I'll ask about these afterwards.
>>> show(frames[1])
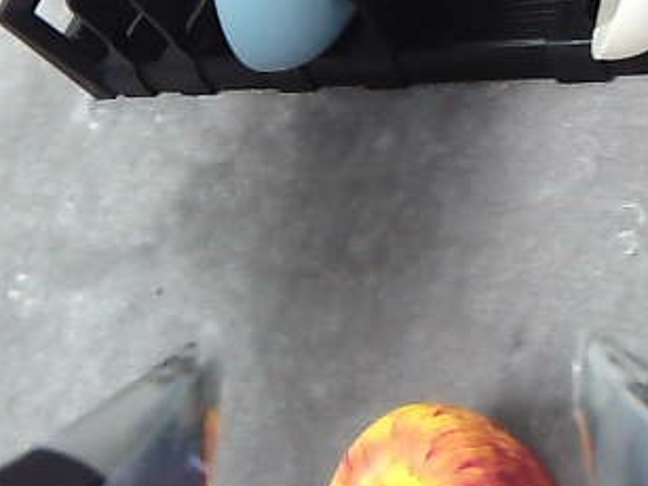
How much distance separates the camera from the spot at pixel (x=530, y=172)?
It's roughly 38.0 centimetres from the lens.
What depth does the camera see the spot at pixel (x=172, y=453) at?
Looks like 11.0 centimetres.
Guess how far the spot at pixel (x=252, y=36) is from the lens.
Maybe 36.8 centimetres.
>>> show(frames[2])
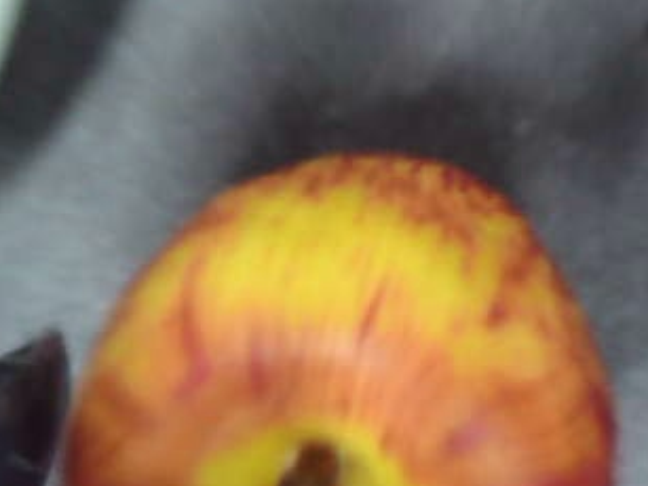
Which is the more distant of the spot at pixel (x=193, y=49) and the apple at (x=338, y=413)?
the spot at pixel (x=193, y=49)
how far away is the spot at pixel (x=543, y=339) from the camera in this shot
The camera is 10.5 centimetres from the spot at pixel (x=543, y=339).
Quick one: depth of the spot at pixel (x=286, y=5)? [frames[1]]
Roughly 36.3 centimetres from the viewpoint.
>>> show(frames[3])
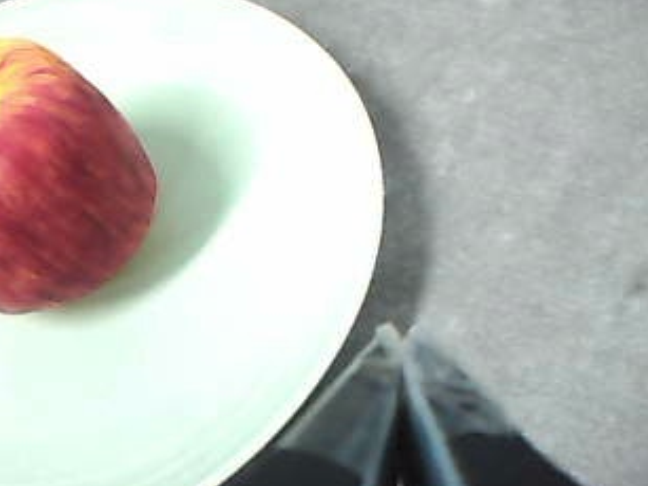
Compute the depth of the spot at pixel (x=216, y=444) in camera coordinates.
It's roughly 25.5 centimetres from the lens.
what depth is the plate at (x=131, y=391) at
I'd estimate 27.5 centimetres.
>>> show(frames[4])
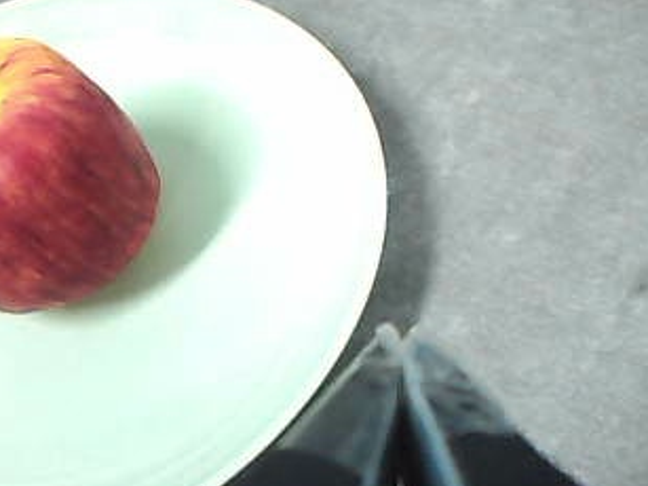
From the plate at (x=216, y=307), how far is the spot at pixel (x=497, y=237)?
About 8.6 centimetres apart.
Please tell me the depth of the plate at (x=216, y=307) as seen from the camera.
The plate at (x=216, y=307) sits about 28.5 centimetres away.
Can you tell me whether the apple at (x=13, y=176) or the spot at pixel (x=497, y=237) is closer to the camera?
Closer: the apple at (x=13, y=176)
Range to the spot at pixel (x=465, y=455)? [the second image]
The spot at pixel (x=465, y=455) sits about 10.2 centimetres away.
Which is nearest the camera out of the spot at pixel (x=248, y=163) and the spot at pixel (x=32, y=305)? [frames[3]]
The spot at pixel (x=32, y=305) is closest.
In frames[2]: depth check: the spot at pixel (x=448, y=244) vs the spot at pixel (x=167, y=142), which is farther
The more distant is the spot at pixel (x=167, y=142).
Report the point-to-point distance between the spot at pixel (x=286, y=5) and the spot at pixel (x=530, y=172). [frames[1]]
roughly 11.8 centimetres
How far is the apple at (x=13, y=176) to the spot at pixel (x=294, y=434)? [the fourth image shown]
Straight line: 16.0 centimetres.
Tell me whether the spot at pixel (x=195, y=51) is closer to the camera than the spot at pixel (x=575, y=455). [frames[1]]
Nope
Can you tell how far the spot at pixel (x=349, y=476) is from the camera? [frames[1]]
The depth is 29.3 centimetres.
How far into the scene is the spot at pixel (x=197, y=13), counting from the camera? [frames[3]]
Somewhere near 32.5 centimetres.
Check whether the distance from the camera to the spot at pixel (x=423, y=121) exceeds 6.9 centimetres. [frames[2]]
Yep
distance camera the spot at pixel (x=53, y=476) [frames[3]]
It's roughly 26.6 centimetres from the lens.
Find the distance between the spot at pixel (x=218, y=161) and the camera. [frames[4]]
I'd estimate 31.3 centimetres.
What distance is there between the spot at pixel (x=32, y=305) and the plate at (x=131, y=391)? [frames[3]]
The distance is about 3.6 centimetres.
